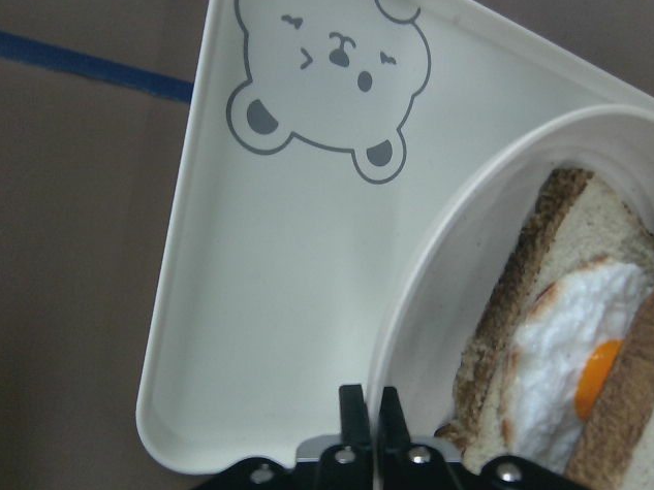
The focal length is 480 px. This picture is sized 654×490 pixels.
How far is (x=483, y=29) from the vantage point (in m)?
0.280

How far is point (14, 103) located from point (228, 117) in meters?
0.087

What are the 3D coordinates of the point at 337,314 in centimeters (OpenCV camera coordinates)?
(0.6, 3.9, 26.8)

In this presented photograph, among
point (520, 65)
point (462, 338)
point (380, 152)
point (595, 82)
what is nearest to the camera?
point (462, 338)

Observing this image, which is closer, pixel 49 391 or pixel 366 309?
pixel 49 391

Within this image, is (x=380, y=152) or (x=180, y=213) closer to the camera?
(x=180, y=213)

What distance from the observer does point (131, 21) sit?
20.9 centimetres

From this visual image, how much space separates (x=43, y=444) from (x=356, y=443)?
16.6cm

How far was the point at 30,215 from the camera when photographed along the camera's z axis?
7.90 inches

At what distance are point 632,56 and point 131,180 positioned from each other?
0.353m

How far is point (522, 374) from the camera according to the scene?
6.49 inches

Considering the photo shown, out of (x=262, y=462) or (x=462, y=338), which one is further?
(x=462, y=338)

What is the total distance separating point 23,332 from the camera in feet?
0.669

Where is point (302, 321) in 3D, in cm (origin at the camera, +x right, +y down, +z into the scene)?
(-1.3, 4.1, 25.9)

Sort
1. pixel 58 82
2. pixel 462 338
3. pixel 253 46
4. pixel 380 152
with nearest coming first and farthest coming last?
pixel 462 338
pixel 58 82
pixel 253 46
pixel 380 152

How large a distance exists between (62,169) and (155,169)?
3.7 cm

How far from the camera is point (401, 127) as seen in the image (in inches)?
10.60

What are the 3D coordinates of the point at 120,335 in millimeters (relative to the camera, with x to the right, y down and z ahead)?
(-95, 42, 221)

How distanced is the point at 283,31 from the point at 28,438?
8.68 inches

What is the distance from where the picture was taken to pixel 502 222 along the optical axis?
0.161 metres

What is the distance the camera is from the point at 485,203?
0.152 meters

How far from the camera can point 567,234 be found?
0.552 ft

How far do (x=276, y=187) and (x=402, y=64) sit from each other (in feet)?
0.327
